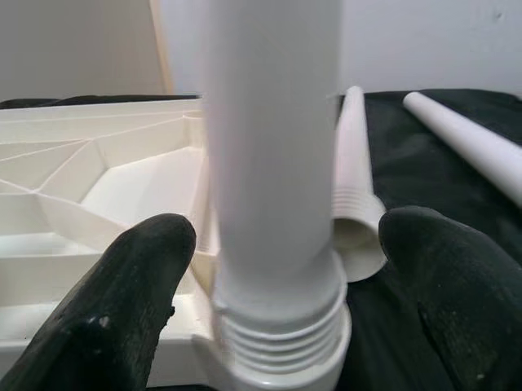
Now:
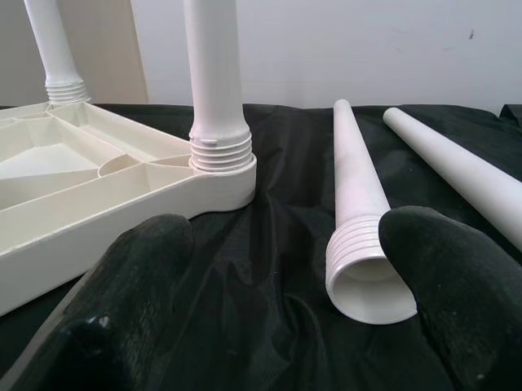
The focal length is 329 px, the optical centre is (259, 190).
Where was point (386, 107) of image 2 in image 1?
[406, 92]
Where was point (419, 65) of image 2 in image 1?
[444, 51]
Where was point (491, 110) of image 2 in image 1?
[517, 94]
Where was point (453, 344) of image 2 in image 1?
on the gripper
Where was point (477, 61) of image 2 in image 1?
[503, 45]
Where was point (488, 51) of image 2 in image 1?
[515, 35]
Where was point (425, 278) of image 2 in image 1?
on the gripper
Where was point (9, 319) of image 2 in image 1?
hidden
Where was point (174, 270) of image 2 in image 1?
on the gripper
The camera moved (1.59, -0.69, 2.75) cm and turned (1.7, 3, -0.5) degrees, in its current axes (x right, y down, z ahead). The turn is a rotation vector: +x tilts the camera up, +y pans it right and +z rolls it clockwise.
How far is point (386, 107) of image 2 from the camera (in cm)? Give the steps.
Match in image 1: (406, 92)
Lens distortion: small
With the camera's turn undone = (406, 92) rotated by (-1.7, -3, 0.5) degrees = (385, 106)
Disparity in x = 385 − 386 = -1 px, too small to triangulate
Estimated depth ≈ 47.5 cm
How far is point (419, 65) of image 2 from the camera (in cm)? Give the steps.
Match in image 1: (444, 51)
Lens distortion: small
With the camera's turn undone = (444, 51) rotated by (-1.7, -3, 0.5) degrees = (421, 67)
Disparity in x = 421 − 419 = 2 px, too small to triangulate
Estimated depth ≈ 45.4 cm
